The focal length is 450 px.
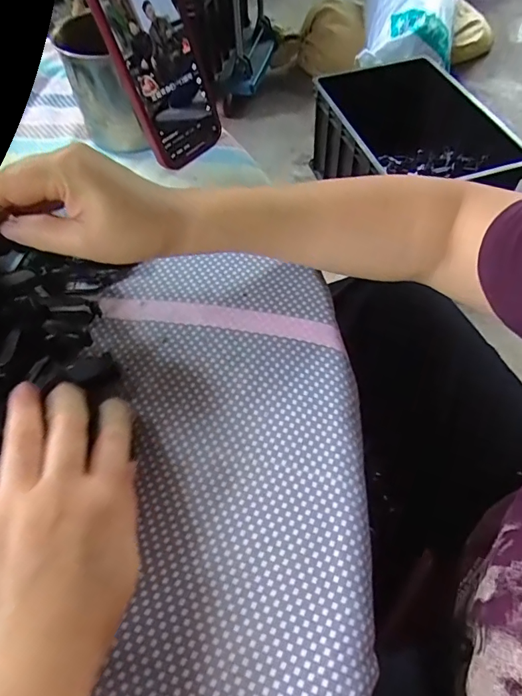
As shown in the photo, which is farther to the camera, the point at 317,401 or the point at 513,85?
the point at 513,85

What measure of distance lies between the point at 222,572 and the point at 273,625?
36mm

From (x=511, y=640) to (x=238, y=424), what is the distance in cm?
18.3

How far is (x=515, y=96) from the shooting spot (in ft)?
6.631

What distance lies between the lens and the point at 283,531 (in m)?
0.248

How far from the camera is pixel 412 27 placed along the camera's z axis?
177.3 cm

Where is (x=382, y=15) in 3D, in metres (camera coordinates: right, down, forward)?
(0.546, -1.490, 1.957)

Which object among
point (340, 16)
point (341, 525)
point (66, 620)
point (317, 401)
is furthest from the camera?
point (340, 16)

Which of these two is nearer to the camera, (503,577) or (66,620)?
(66,620)

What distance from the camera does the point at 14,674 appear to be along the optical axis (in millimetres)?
170

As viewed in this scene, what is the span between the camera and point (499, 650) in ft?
0.767

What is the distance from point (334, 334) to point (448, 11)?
2.466 metres

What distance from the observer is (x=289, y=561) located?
0.787ft

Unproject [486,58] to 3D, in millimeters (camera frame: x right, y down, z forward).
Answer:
(1069, -1371, 2061)

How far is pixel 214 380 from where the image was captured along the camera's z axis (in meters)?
0.299

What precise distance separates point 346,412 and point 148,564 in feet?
0.463

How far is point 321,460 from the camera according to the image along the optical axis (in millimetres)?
267

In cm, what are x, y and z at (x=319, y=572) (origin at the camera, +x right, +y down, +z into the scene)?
(3.1, 11.6, 23.6)

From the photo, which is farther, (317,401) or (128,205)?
(317,401)

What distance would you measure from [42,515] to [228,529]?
95 mm

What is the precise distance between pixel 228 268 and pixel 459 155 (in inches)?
48.39

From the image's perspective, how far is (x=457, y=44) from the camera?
199.7 cm

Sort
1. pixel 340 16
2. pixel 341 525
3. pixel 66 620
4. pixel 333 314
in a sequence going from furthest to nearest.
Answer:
1. pixel 340 16
2. pixel 333 314
3. pixel 341 525
4. pixel 66 620
